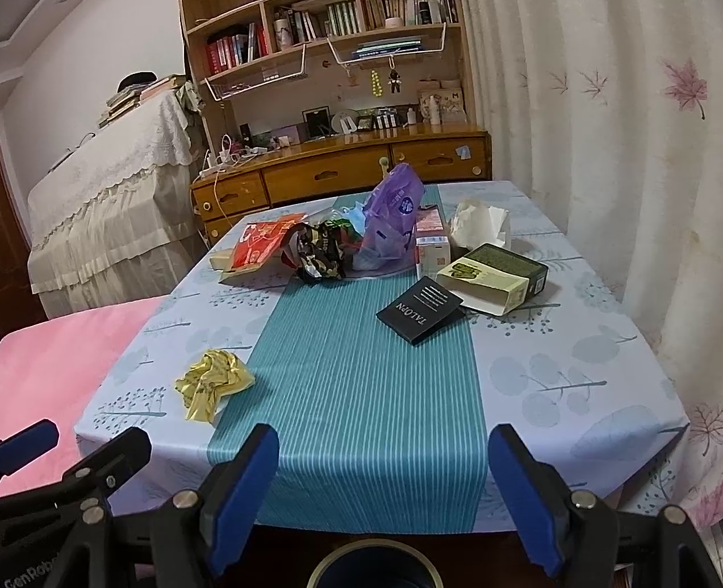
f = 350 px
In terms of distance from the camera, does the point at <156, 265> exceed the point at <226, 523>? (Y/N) Y.
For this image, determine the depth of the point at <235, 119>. Approx. 1559 mm.
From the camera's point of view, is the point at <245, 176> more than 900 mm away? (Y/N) Y.
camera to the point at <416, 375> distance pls Approx. 292 mm.
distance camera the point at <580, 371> Approx. 253 mm.
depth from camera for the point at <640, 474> Approx. 231 mm.
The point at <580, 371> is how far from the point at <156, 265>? Approx. 1628 mm.
